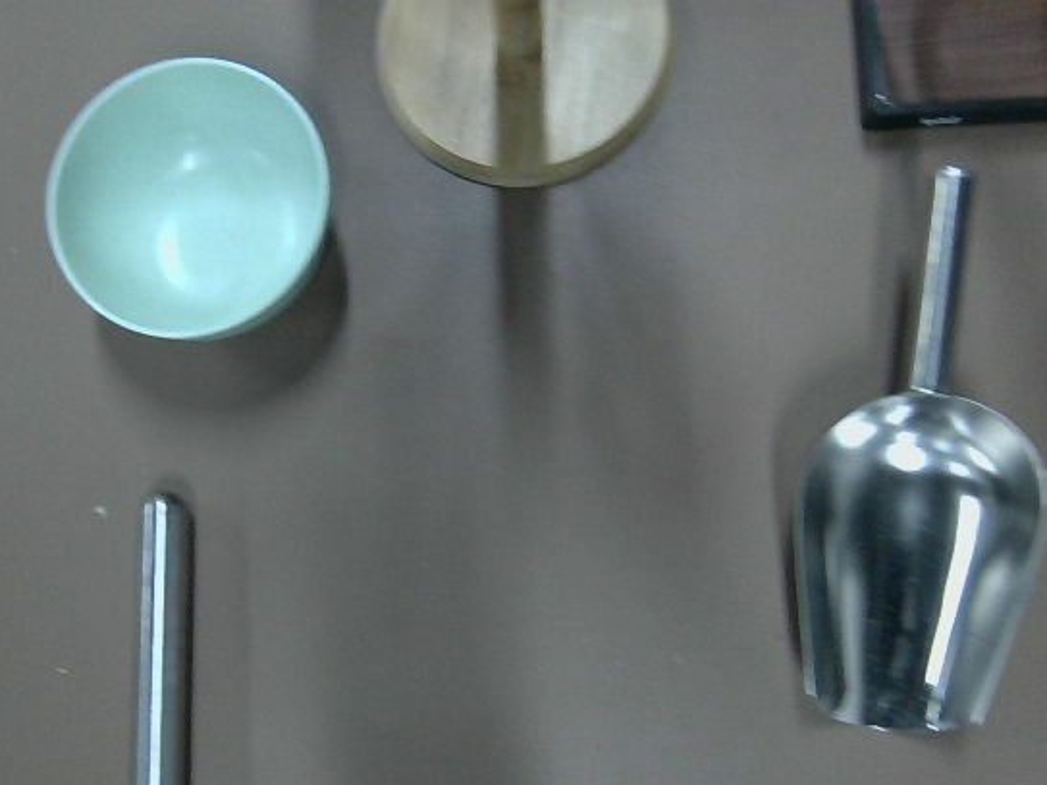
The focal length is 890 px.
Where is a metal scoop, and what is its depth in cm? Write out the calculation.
Location: (920, 502)
Endpoints: (912, 727), (925, 255)
Size in pixels = √((925 - 912)² + (727 - 255)²) = 472 px
Physical size ≈ 20.0 cm
Distance = focal length · physical size / size in pixels = 890 · 20.0 / 472 = 37.7 cm
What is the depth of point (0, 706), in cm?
45.0
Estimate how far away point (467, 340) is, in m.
0.44
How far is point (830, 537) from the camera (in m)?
0.37
